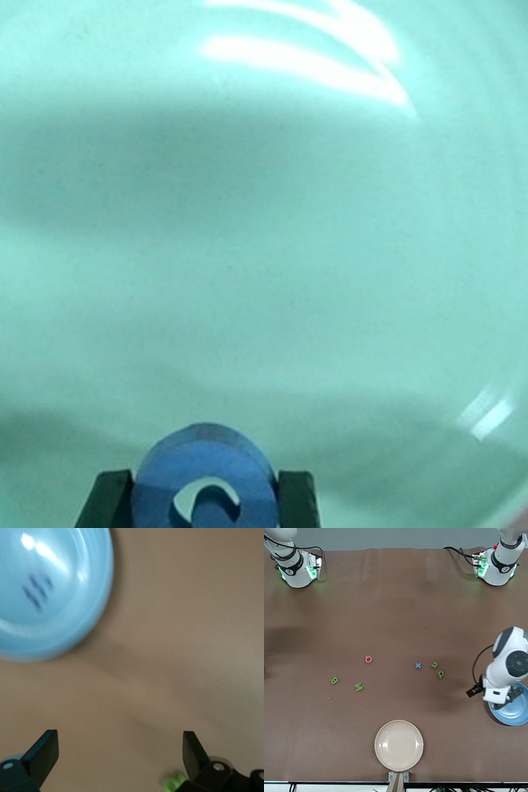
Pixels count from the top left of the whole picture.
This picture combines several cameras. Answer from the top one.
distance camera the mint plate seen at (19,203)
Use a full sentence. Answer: The mint plate seen at (19,203) is at a depth of 19.1 centimeters.
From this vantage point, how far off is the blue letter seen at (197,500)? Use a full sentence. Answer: In camera coordinates, the blue letter seen at (197,500) has a depth of 14.7 centimeters.
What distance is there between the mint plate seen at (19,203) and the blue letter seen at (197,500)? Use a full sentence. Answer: The distance of the mint plate seen at (19,203) from the blue letter seen at (197,500) is about 9.3 centimeters.
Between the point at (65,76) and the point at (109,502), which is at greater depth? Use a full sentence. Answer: Between the point at (65,76) and the point at (109,502), the greater distance from the camera belongs to the point at (65,76).
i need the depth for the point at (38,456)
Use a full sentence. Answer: From the lens, the point at (38,456) is about 20.1 centimeters away.
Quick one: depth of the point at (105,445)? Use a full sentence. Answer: The distance from the camera to the point at (105,445) is 20.5 centimeters.
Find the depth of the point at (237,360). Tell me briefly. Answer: The depth at the point at (237,360) is 20.2 centimeters.
